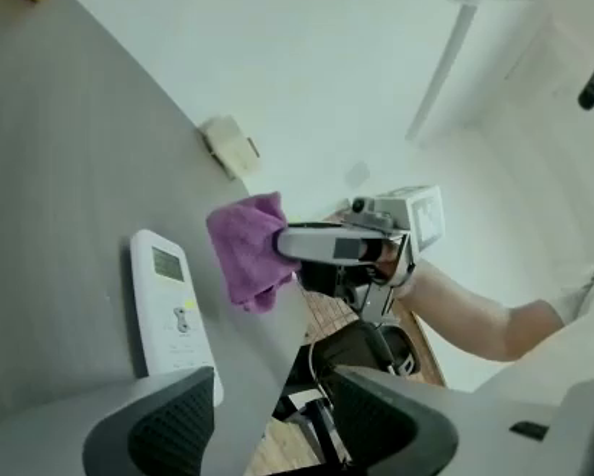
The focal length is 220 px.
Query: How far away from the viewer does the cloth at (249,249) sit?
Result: 7.2 inches.
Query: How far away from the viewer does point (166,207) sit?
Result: 8.8 inches.
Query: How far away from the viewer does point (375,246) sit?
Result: 8.4 inches.
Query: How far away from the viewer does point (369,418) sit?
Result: 2.3 inches.
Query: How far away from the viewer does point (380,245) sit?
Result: 8.4 inches.
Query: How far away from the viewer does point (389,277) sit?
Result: 8.7 inches.
